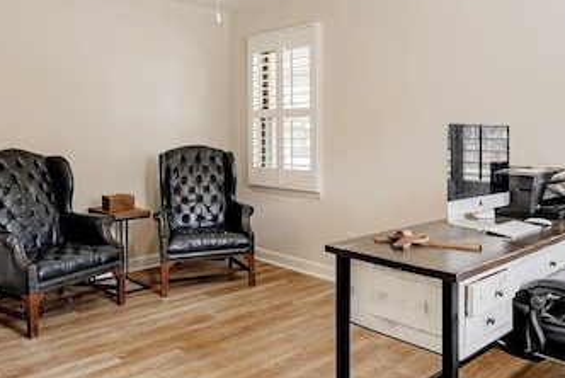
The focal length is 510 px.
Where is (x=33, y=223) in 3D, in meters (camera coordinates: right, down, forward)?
(-1.84, 0.24, 3.96)

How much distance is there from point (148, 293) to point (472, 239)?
2.88 m

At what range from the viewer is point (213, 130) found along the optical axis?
538cm

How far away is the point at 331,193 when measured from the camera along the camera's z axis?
4.45 metres

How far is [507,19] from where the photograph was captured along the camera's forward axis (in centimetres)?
311

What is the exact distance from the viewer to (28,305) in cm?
338

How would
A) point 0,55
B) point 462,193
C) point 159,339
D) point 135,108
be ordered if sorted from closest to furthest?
point 462,193 < point 159,339 < point 0,55 < point 135,108

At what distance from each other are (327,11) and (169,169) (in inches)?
78.1

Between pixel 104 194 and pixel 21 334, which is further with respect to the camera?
pixel 104 194

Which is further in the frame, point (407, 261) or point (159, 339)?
point (159, 339)

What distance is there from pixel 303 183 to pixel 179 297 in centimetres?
143

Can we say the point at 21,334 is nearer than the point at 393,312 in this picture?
No

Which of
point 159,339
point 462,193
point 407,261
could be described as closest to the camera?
point 407,261

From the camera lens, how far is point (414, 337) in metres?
1.84

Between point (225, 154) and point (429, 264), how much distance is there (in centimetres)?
335

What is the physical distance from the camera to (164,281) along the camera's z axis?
4102 millimetres

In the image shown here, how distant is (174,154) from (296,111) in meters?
1.18

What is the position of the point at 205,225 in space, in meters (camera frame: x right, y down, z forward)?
(-0.68, 0.32, 4.69)

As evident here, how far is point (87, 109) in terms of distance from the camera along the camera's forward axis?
4555 mm

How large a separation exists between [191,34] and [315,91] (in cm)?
155

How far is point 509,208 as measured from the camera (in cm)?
264

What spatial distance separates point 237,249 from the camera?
169 inches

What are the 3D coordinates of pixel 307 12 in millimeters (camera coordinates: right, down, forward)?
(232, -1605, 4474)
